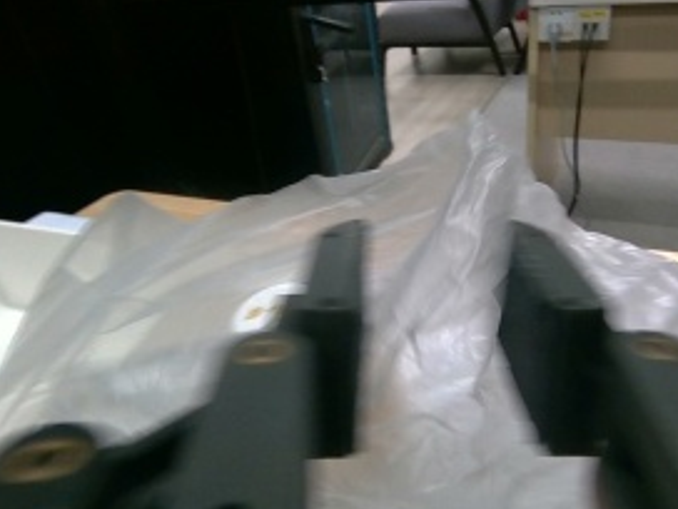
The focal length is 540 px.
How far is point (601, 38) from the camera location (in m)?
1.271

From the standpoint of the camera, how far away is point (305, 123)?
1.577 m

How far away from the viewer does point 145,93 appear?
149.5 centimetres

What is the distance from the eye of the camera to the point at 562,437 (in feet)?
0.250

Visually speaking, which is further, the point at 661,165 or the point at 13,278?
the point at 661,165

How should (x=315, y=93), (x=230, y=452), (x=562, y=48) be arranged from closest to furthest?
(x=230, y=452) → (x=562, y=48) → (x=315, y=93)

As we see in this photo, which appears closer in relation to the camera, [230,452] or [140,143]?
[230,452]

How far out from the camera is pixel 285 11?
4.662 ft

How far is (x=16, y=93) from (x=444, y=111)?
1.987 m

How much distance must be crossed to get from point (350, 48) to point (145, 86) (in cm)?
66.6

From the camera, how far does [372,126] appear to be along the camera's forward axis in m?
2.045

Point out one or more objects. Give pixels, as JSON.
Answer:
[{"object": "bag", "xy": [434, 335]}]

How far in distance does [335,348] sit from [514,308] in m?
0.030

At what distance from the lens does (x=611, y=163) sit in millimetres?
2013

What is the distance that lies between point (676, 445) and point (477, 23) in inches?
136.01

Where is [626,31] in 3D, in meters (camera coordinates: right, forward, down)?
(0.700, 1.237, -0.544)

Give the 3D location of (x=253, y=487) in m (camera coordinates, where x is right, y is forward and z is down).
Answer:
(-0.008, 0.052, 0.022)

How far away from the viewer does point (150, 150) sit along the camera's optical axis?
5.183 feet
